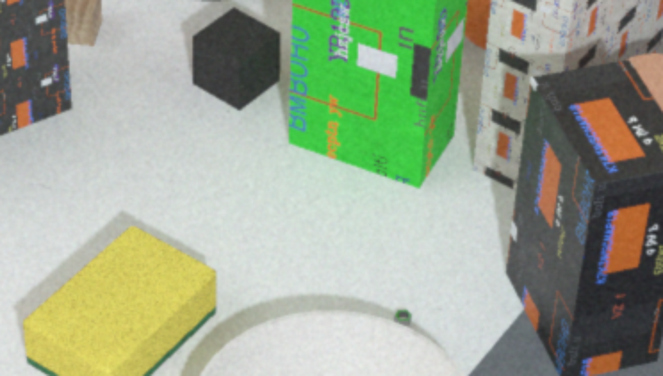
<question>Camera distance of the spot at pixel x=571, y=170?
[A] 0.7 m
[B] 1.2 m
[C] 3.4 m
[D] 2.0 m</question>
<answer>B</answer>
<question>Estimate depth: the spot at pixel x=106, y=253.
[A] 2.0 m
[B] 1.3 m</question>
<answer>B</answer>
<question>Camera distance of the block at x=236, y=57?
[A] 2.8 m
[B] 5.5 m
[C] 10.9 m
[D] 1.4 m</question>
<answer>D</answer>
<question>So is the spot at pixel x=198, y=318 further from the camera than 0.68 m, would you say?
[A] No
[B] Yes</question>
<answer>B</answer>
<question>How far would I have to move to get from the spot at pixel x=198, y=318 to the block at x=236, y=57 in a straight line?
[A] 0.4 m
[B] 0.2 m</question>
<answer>B</answer>
